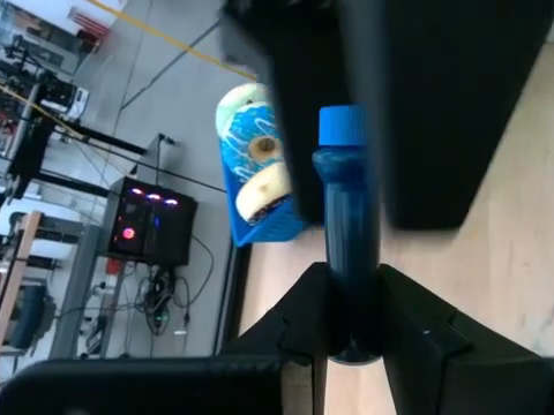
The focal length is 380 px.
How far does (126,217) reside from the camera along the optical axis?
7.537 feet

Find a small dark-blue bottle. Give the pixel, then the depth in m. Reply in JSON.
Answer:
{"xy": [345, 197], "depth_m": 0.086}

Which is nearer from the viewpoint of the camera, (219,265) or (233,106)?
(233,106)

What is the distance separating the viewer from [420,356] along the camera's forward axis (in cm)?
6.5

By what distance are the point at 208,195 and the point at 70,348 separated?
4.092ft

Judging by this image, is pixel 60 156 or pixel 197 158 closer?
pixel 197 158

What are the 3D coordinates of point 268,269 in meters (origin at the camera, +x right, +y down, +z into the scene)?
(-0.008, 0.062, 0.380)

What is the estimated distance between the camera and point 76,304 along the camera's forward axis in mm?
2384

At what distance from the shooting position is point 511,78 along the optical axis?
0.164 ft

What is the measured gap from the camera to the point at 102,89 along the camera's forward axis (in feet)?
18.47

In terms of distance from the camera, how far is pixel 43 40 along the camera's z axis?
208.17 inches

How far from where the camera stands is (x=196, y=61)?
3271 millimetres

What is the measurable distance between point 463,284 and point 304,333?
195 millimetres

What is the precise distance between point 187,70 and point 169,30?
1.13 metres

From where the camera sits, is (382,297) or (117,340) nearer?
(382,297)

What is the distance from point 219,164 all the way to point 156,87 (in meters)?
2.00

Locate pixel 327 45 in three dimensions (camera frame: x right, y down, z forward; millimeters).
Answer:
(17, -53, 121)

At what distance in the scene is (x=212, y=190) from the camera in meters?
2.38
